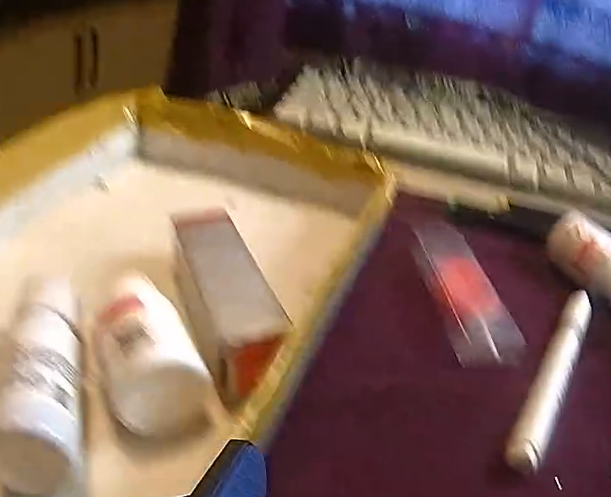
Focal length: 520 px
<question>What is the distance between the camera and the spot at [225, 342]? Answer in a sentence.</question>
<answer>The camera is 0.169 metres from the spot at [225, 342].</answer>
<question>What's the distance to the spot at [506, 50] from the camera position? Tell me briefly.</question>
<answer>0.400 metres from the camera.</answer>
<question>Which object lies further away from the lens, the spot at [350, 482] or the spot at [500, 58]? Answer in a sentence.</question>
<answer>I'd go with the spot at [500, 58].</answer>
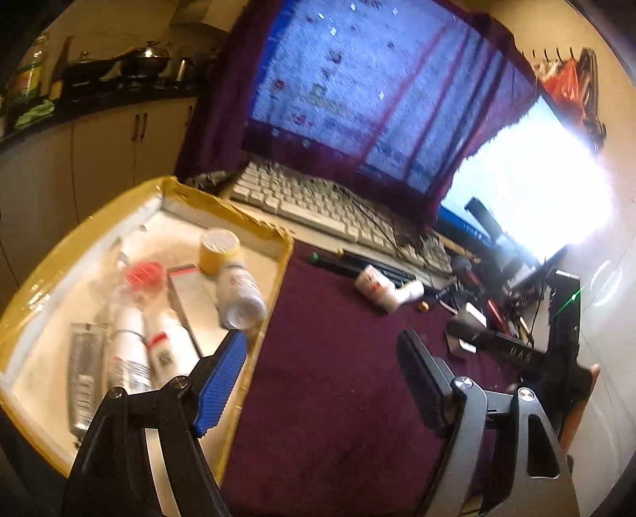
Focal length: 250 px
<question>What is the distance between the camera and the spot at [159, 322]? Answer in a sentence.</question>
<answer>The camera is 0.138 metres from the spot at [159, 322].</answer>
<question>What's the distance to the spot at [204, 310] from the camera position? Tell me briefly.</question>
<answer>0.168 metres from the camera.</answer>
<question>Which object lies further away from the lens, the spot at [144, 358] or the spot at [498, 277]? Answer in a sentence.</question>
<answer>I'd go with the spot at [498, 277].</answer>
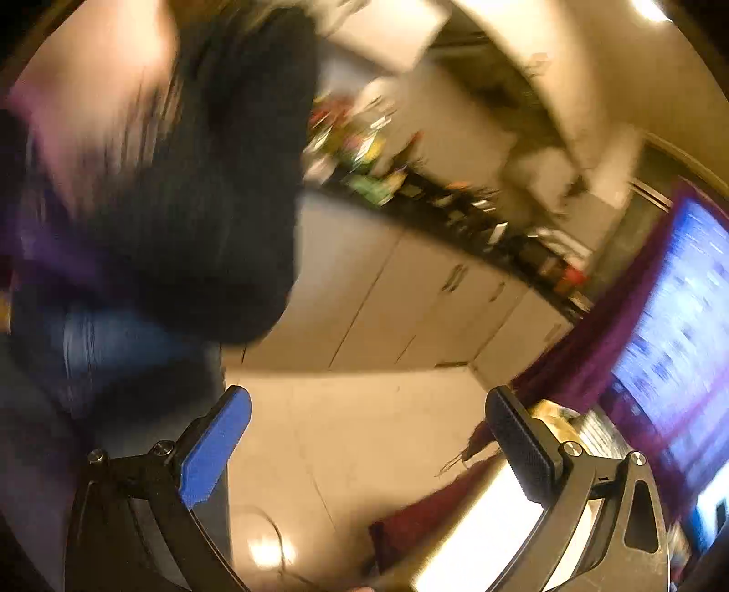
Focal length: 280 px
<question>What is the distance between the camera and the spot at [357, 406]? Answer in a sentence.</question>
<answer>The camera is 1.188 metres from the spot at [357, 406].</answer>
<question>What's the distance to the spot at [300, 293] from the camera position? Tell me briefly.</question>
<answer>0.953 metres from the camera.</answer>
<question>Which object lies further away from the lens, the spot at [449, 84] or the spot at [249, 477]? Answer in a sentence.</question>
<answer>I'd go with the spot at [449, 84].</answer>
